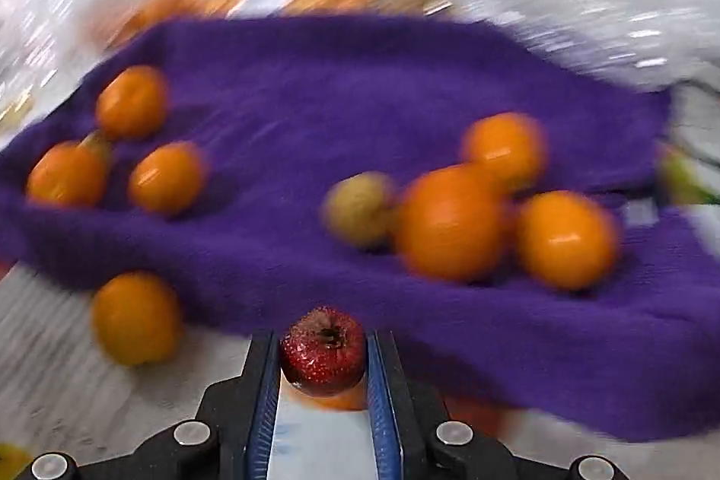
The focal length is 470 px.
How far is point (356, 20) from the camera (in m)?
0.282
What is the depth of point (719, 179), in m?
0.187
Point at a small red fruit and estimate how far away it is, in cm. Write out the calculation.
Pixel: (323, 347)
Opposite edges: (323, 306), (323, 395)
Size in pixels = 395 - 306 = 89 px
Real size ≈ 2.3 cm
Depth = focal length * real size / size in pixels = 470 * 2.3 / 89 = 12.1 cm
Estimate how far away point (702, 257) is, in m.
0.116
